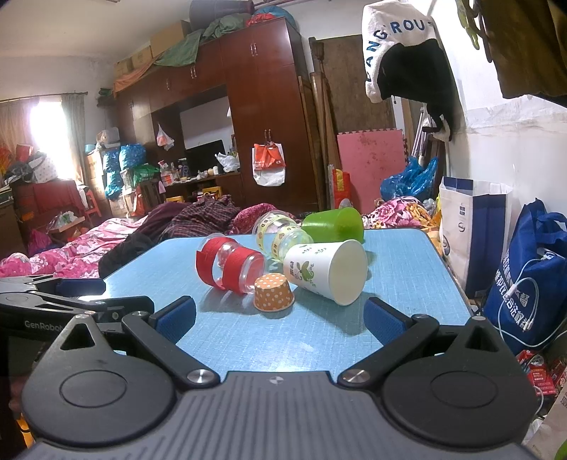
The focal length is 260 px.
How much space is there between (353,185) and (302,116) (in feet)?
2.869

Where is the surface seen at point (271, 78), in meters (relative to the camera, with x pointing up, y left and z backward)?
(1.517, 0.081, -2.160)

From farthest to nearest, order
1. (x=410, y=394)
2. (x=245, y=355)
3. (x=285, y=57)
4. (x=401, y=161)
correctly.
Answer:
(x=401, y=161) → (x=285, y=57) → (x=245, y=355) → (x=410, y=394)

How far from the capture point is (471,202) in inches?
22.37

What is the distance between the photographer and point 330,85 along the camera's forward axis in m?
2.425

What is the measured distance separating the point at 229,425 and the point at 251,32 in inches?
114.16

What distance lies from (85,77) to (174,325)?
464.4 centimetres

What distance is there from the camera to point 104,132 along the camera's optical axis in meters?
2.844

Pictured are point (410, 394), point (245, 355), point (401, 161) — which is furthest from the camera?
point (401, 161)

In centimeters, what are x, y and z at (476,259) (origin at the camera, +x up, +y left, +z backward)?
(-5.8, -56.2, -60.8)

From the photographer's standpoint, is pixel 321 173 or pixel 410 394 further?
pixel 321 173

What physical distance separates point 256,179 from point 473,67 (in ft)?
6.868

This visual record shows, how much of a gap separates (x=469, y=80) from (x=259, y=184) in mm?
2026

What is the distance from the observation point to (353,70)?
7.539ft

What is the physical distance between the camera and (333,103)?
2.479 m

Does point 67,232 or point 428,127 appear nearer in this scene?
point 428,127

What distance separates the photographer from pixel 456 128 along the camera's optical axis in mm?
1016

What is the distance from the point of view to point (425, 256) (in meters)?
0.343

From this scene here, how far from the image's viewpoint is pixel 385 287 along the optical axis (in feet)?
0.953

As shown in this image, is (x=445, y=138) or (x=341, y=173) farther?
(x=341, y=173)

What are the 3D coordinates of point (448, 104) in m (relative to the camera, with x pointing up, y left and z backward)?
(0.650, -0.805, -0.965)

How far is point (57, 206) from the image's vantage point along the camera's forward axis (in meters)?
2.205

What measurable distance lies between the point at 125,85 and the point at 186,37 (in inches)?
44.98
